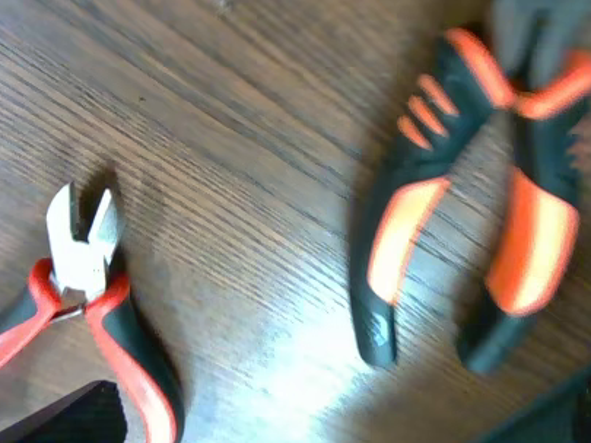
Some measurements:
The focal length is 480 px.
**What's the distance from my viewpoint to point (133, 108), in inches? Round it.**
5 inches

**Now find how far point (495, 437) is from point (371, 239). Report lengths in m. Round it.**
0.11 meters

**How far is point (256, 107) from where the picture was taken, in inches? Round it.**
5 inches

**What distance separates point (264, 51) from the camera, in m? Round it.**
0.11 meters

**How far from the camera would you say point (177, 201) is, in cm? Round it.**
13 centimeters

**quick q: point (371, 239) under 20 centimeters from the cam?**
yes

